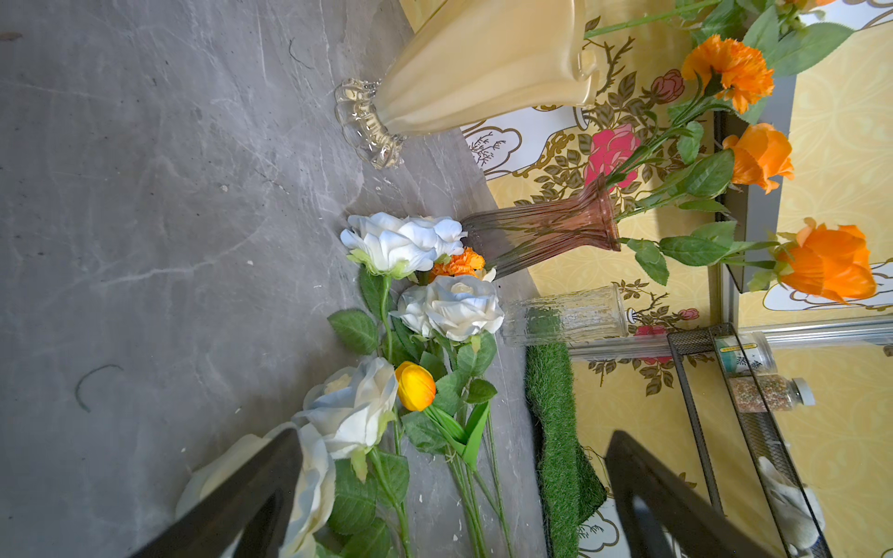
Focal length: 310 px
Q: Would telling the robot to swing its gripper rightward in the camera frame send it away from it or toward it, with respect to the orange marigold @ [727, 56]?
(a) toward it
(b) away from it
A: a
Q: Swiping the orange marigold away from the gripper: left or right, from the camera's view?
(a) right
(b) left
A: a
